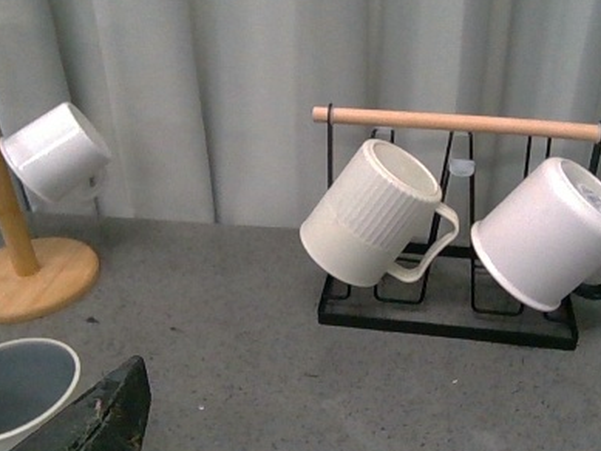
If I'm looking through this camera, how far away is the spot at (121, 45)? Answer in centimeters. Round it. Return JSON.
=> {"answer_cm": 60}
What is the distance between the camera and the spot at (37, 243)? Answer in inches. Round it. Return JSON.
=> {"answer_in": 26}
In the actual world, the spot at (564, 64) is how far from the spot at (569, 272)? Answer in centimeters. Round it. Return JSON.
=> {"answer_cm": 23}
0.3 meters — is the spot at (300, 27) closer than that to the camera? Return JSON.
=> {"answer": false}
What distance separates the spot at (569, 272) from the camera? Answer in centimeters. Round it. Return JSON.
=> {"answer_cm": 44}
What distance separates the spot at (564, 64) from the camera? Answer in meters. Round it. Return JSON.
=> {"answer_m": 0.57}
